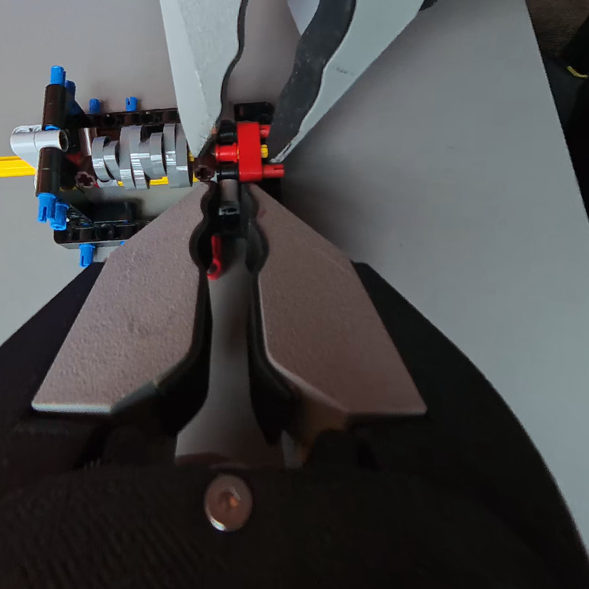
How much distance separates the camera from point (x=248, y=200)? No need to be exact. About 0.12 m.
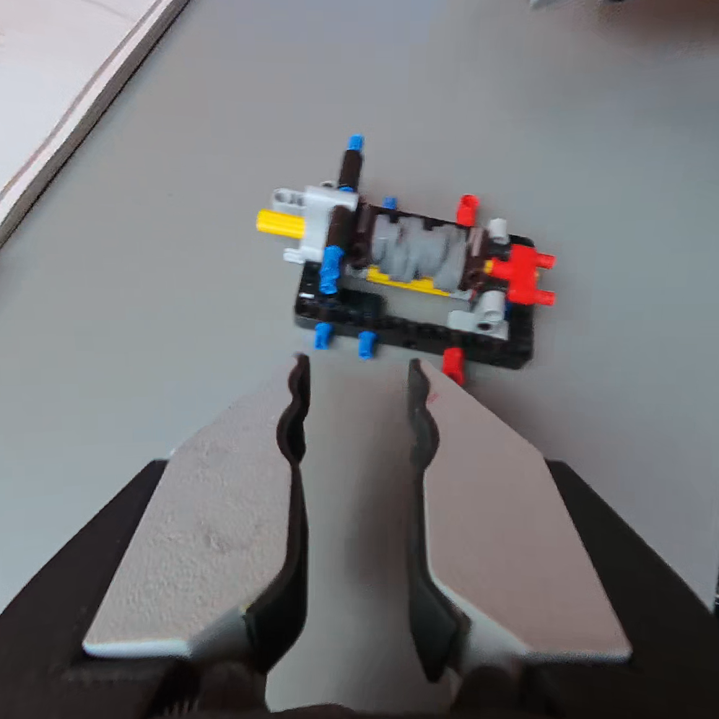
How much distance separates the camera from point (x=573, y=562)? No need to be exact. About 0.07 m.
